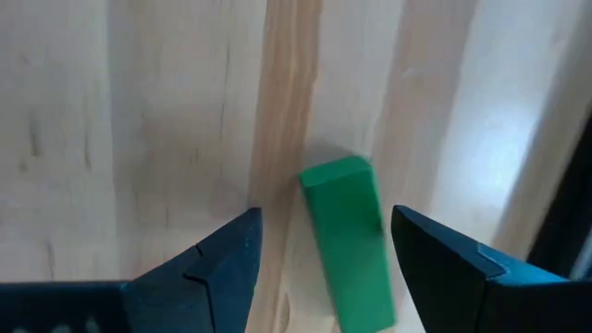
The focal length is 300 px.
the spot at (x=201, y=106) distance to camera	10.3 cm
the spot at (x=318, y=29) distance to camera	10.2 cm
the green block at (x=347, y=241) distance to camera	11.1 cm
the spot at (x=468, y=31) distance to camera	11.4 cm
